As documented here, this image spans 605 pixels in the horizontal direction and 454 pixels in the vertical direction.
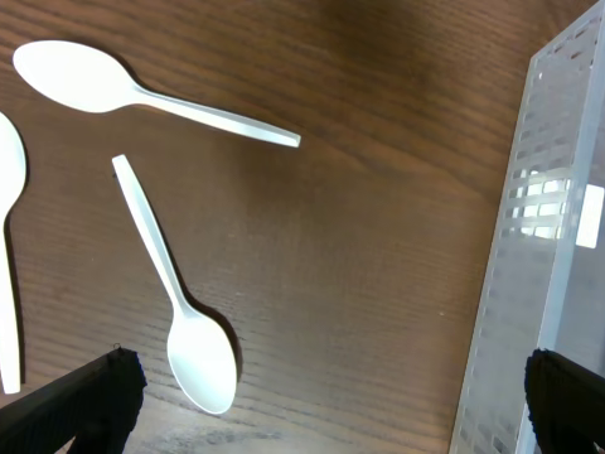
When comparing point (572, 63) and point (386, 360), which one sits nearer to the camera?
point (572, 63)

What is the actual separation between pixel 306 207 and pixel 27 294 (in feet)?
0.590

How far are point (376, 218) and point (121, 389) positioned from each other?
0.691 feet

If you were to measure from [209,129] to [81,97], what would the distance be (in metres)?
0.078

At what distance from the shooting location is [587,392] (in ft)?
0.227

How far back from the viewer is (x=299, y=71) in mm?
274

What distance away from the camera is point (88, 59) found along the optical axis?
0.841ft

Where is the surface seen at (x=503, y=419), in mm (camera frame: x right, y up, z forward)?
(111, -106, 217)

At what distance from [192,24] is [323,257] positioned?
174 mm

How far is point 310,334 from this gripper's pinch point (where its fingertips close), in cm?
18.1

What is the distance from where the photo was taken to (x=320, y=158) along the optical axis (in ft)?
0.899

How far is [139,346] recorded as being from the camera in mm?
263

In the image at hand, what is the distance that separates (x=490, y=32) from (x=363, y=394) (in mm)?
271

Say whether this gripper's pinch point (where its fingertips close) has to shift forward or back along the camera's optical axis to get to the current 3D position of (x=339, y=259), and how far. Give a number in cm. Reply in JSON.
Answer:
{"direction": "forward", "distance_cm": 17.9}

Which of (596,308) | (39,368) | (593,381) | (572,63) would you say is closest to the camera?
(593,381)

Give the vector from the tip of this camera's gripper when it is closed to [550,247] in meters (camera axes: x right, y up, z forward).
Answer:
(0.124, 0.023, 0.110)

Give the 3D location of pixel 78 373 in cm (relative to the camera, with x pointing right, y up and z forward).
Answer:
(-4.3, -2.8, 8.0)

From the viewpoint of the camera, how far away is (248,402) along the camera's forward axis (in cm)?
26.8

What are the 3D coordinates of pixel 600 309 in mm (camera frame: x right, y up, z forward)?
(219, -61, 284)

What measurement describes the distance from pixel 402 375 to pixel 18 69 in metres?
0.313

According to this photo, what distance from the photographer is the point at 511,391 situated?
0.215 meters

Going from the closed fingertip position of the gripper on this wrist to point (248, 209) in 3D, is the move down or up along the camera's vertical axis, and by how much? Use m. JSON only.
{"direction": "up", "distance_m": 0.045}

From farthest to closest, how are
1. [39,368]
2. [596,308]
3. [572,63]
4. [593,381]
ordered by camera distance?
[596,308], [39,368], [572,63], [593,381]

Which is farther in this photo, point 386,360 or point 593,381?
point 386,360

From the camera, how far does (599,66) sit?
200 mm

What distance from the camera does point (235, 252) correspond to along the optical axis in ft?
0.882
